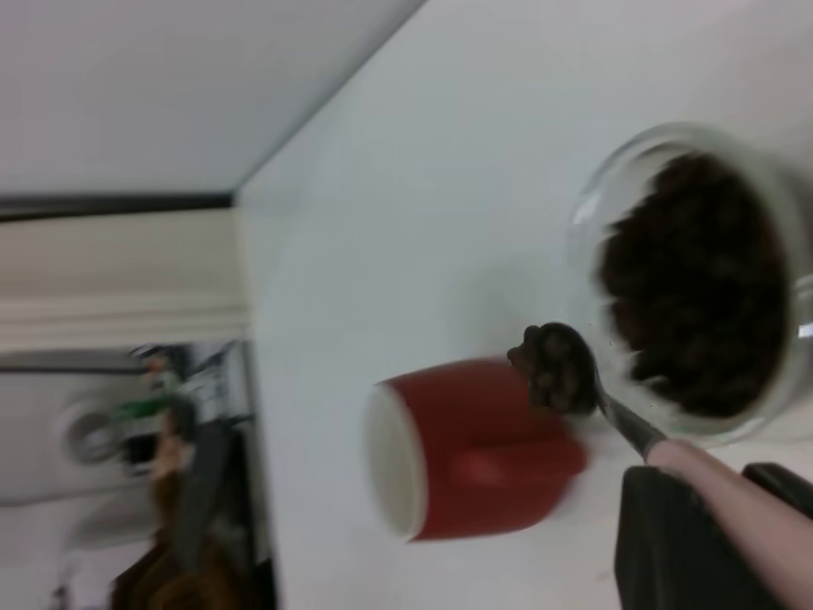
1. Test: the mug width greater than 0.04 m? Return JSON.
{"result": true}
